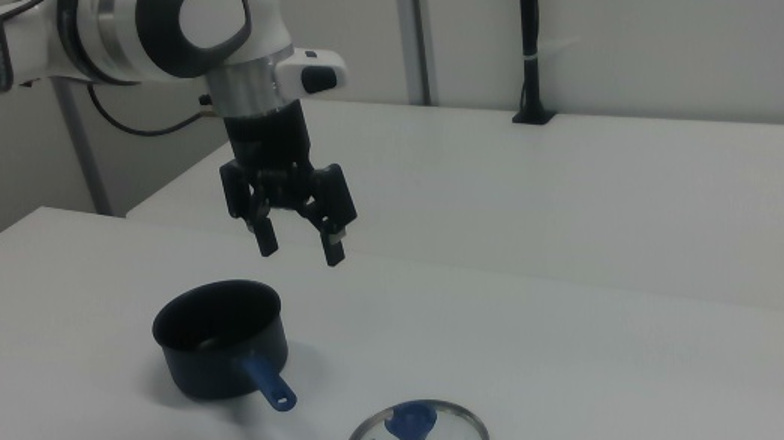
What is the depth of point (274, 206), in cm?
91.7
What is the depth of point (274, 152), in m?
0.855
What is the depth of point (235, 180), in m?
0.931
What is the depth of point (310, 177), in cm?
87.6
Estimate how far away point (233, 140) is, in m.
0.862
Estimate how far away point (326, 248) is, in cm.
90.5
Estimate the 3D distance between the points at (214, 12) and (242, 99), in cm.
10.0
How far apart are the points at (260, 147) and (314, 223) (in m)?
0.091
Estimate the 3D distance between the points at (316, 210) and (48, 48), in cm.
27.6
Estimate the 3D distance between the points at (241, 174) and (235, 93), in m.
0.124
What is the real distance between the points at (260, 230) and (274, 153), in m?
0.121
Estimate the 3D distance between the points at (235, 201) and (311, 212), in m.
0.105
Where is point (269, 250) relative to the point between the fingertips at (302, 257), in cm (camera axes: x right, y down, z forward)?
-3.7, -0.9, 2.0
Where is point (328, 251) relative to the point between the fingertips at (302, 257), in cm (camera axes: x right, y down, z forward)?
3.0, -0.4, -4.3
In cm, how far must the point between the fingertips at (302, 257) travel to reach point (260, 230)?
5.3
